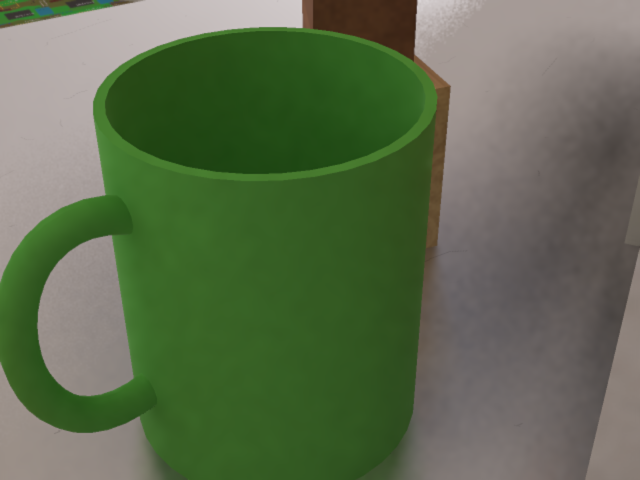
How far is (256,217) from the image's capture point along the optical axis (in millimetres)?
212

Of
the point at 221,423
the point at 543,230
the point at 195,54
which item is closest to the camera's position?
the point at 221,423

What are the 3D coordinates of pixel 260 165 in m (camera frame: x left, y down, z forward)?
(0.019, -0.024, 0.302)

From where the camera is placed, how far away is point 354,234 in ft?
0.729

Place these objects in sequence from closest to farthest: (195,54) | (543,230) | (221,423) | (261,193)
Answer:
(261,193), (221,423), (195,54), (543,230)

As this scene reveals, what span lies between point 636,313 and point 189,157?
141mm

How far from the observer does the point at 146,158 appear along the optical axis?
21.5cm

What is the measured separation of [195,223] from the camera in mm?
216

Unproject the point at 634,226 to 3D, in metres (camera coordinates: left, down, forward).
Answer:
(-0.122, -0.005, 0.365)

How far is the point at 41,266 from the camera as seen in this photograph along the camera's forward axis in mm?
219

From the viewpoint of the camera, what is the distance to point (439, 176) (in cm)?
35.0

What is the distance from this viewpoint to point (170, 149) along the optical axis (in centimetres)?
28.3

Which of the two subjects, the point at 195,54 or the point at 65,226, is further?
the point at 195,54

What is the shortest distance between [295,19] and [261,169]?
0.280 metres

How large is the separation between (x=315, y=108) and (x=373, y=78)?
25 millimetres

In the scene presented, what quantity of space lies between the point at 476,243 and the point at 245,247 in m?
0.172

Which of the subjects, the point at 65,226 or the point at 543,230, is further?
the point at 543,230

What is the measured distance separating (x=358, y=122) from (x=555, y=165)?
16.5 centimetres

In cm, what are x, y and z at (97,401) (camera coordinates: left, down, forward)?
(6.0, 4.4, 25.6)

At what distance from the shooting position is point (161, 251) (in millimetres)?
227

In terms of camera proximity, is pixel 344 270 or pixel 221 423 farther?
pixel 221 423

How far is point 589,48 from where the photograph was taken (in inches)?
20.69

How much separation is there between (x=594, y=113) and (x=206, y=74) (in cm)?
24.8
